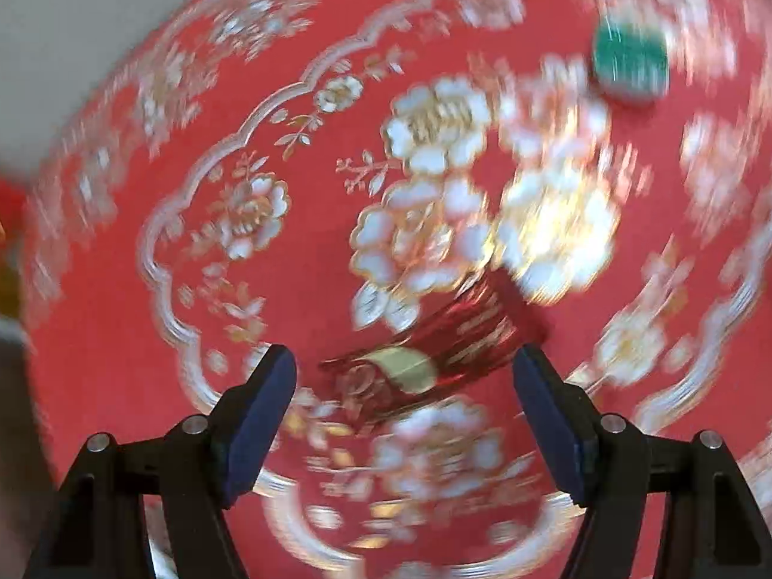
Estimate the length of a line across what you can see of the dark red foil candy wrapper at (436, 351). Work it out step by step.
Actual size ≈ 3.2 cm
Edges: (420, 321), (457, 389)
Apparent size = √((457 − 420)² + (389 − 321)²) = 77 px
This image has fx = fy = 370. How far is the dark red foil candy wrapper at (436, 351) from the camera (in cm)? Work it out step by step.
Distance from the camera = focal length × actual size / apparent size = 370 × 3.2 / 77 = 15.4 cm
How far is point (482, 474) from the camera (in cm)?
12.5
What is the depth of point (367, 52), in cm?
20.7
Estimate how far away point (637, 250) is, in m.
0.138
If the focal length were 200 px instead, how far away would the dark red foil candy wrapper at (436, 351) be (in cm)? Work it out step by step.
Distance from the camera = focal length × actual size / apparent size = 200 × 3.2 / 77 = 8.3 cm
